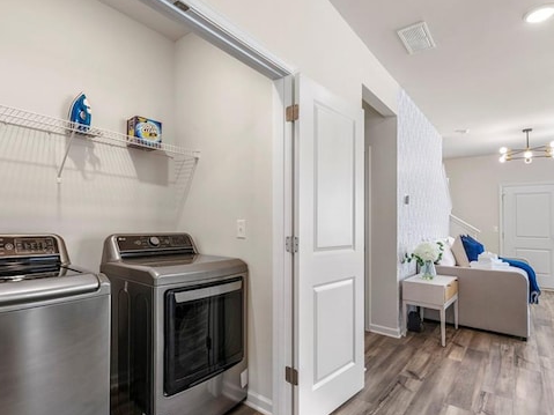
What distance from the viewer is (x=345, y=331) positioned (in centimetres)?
210

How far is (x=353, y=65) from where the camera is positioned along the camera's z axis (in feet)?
8.29

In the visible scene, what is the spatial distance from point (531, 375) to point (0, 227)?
147 inches

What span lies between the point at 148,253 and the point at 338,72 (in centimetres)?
176

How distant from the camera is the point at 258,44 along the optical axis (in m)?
1.63

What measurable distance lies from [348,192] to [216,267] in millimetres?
971

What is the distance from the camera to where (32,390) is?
1119 millimetres

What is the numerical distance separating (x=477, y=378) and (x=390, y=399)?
83 cm

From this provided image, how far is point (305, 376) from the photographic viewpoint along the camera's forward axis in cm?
178

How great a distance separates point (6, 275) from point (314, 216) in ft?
4.93

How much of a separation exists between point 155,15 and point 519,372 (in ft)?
12.6

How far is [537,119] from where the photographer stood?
4561mm

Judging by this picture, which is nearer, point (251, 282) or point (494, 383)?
point (251, 282)

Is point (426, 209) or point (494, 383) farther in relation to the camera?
point (426, 209)

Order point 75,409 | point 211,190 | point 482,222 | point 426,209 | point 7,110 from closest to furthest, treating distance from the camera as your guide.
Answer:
1. point 75,409
2. point 7,110
3. point 211,190
4. point 426,209
5. point 482,222

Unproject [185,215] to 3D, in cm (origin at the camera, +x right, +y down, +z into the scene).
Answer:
(-70, 7, 248)

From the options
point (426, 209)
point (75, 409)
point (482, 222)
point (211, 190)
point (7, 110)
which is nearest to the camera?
point (75, 409)

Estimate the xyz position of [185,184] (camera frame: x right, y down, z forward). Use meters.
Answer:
(-0.69, -0.17, 2.49)

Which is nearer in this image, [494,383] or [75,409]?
[75,409]

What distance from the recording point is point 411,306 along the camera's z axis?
373 cm

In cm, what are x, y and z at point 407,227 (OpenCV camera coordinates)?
(146, 23, 373)

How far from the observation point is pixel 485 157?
6.74 metres

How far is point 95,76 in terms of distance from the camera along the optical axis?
2.15 meters
